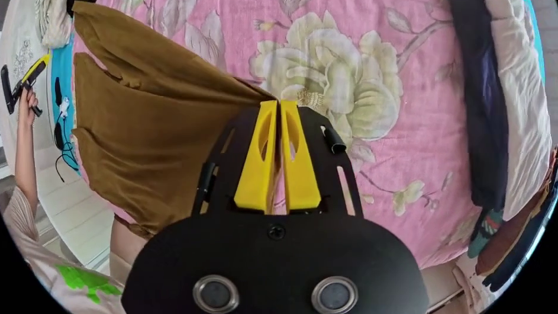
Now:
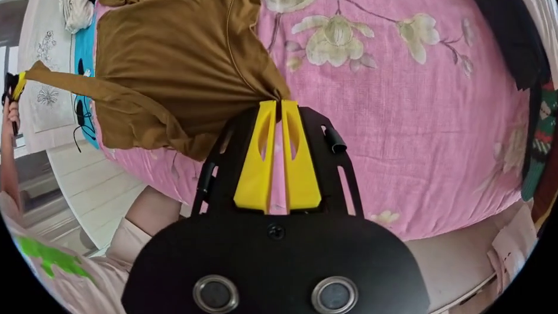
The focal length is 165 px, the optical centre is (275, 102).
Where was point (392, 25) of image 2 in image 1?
[389, 194]
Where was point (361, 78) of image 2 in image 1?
hidden
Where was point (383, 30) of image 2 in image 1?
[381, 198]
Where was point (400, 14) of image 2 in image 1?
[399, 184]
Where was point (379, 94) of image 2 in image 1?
hidden
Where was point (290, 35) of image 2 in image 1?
hidden
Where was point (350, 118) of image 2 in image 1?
hidden
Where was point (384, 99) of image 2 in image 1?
hidden
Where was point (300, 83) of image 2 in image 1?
hidden
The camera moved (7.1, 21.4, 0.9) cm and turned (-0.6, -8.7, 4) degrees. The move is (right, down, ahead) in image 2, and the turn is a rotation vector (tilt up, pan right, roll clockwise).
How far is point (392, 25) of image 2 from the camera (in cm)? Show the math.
Match in image 1: (389, 194)
Lens distortion: too large to triangulate
Estimated depth ≈ 15.6 cm
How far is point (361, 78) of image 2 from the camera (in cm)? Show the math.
Match in image 1: hidden, so can't triangulate
Estimated depth ≈ 17.8 cm
